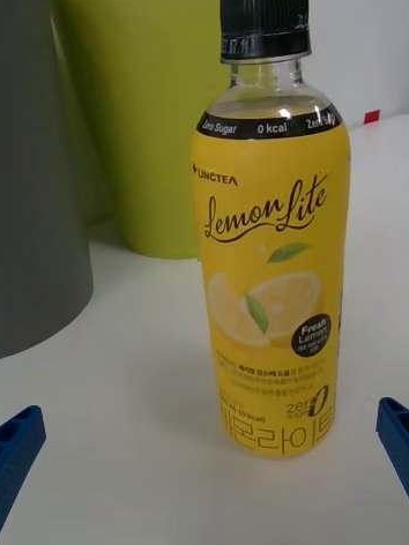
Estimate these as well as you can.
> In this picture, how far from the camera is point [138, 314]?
35.7 cm
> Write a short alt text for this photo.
Lemon drink bottle on a white surface
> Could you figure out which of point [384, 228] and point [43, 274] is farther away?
point [384, 228]
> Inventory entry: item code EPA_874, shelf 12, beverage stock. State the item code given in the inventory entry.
EPA_874
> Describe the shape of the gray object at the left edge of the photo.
It is rounded, like a cylinder, with a curved bottom edge.
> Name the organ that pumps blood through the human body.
The heart
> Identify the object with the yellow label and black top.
It is a bottle of Lingtea Lemon Lite drink.
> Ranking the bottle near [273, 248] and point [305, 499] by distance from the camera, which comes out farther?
point [305, 499]
